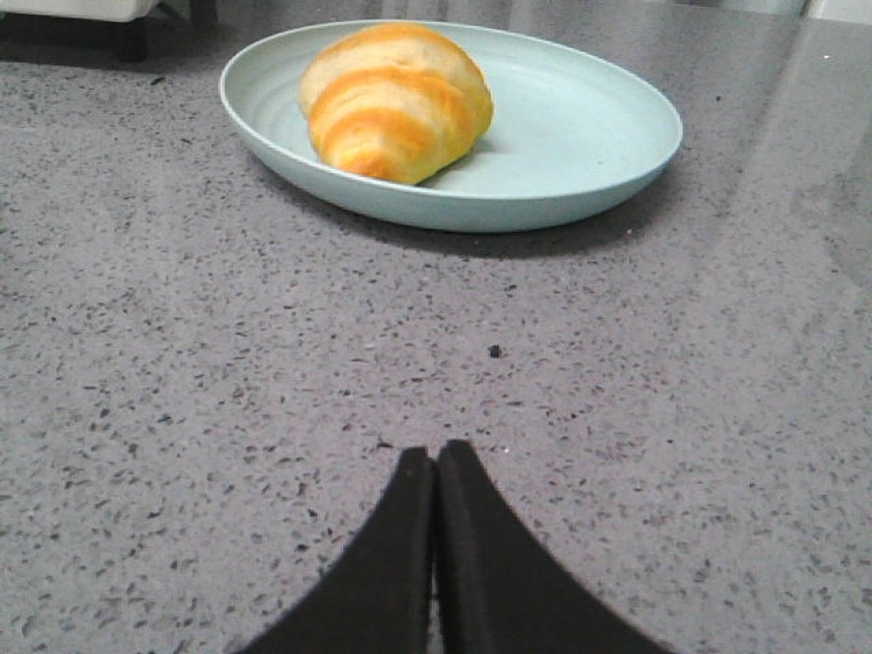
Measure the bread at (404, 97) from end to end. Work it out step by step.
Physical span ≈ 7.6 cm
Opposite edges: (312, 144), (474, 63)
Span in pixels = √((474 − 312)² + (144 − 63)²) = 181 px
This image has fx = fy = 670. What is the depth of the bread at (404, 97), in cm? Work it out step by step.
Depth = focal length × physical span ÷ span in pixels = 670 × 7.6 ÷ 181 = 28.1 cm
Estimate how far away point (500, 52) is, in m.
0.375
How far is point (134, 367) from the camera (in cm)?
18.2
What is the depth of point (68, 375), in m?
0.177
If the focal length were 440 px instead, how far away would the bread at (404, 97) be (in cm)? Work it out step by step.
Depth = focal length × physical span ÷ span in pixels = 440 × 7.6 ÷ 181 = 18.5 cm
